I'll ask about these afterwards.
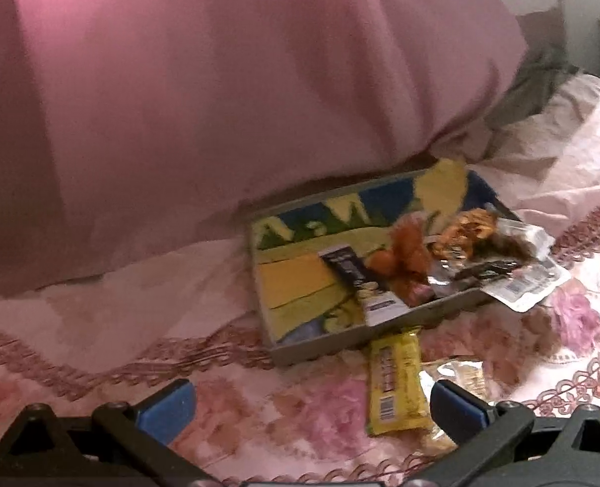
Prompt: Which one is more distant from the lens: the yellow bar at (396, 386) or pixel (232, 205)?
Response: pixel (232, 205)

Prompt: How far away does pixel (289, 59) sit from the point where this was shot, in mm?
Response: 570 millimeters

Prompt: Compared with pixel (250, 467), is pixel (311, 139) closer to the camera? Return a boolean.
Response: false

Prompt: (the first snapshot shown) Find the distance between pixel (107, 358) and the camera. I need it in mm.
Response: 409 millimeters

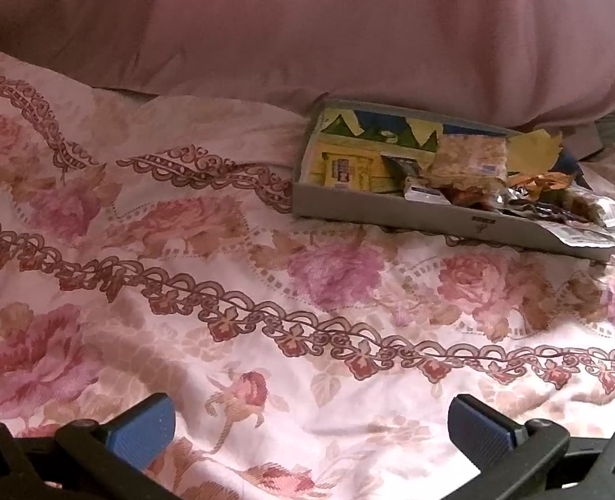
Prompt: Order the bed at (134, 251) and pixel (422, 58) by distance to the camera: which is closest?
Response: the bed at (134, 251)

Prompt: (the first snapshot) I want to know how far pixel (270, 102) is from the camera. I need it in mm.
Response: 608 millimeters

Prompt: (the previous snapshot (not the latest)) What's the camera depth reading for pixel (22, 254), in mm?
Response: 630 millimeters

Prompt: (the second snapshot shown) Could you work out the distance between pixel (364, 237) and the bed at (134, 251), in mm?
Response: 210 millimeters

